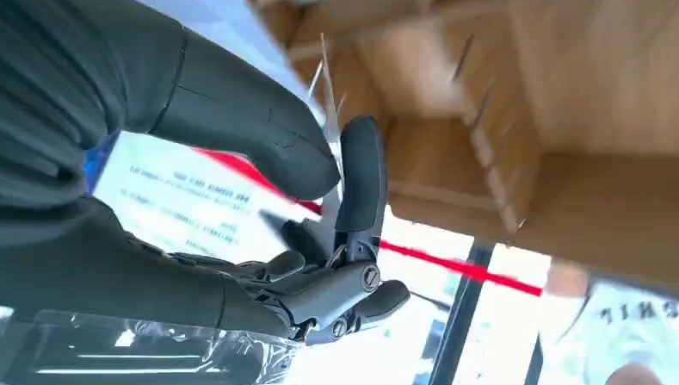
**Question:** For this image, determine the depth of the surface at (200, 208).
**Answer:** approx. 375 centimetres

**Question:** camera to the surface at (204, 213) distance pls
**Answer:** approx. 370 centimetres

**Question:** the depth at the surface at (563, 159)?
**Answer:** approx. 22 centimetres

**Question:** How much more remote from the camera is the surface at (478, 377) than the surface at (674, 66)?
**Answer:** approx. 292 centimetres

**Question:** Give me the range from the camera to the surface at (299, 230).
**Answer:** approx. 129 centimetres

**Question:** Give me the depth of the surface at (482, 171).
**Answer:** approx. 22 centimetres

